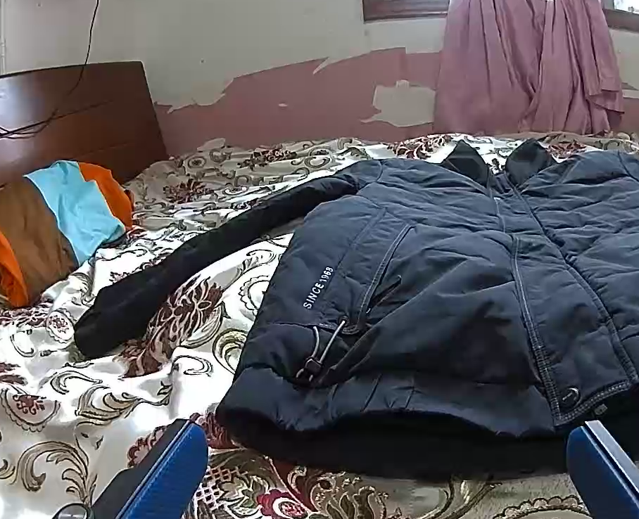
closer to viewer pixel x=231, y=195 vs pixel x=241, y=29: pixel x=231, y=195
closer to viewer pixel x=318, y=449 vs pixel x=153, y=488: pixel x=153, y=488
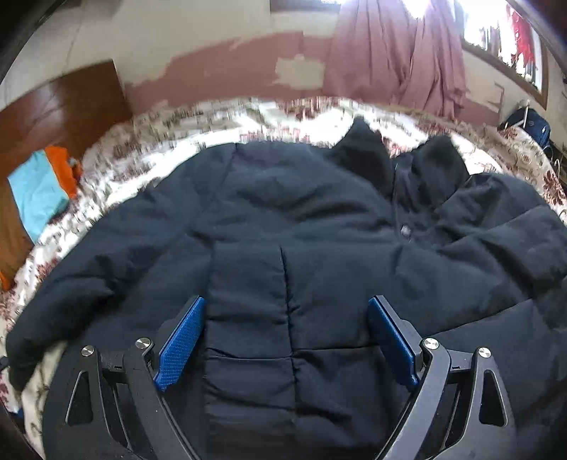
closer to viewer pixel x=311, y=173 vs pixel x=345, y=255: pixel x=345, y=255
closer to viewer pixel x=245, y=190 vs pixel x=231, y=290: pixel x=231, y=290
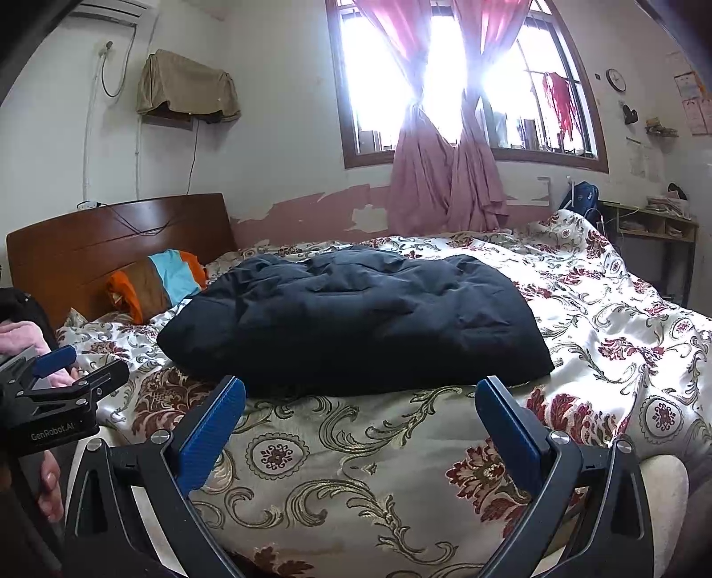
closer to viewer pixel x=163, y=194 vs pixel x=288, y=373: pixel x=288, y=373
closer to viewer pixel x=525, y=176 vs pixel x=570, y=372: pixel x=570, y=372
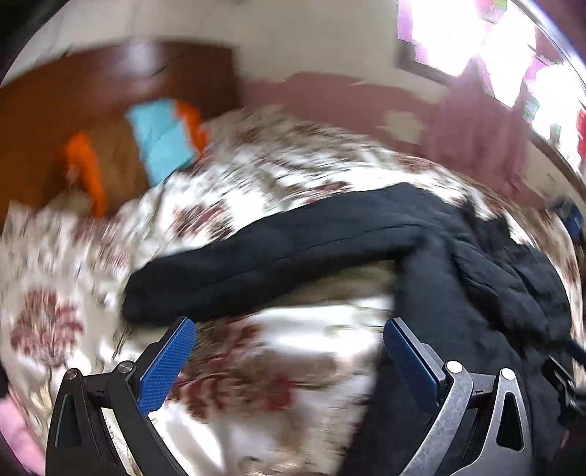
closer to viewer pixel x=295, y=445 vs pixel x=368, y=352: pixel x=295, y=445
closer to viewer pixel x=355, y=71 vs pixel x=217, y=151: pixel x=217, y=151
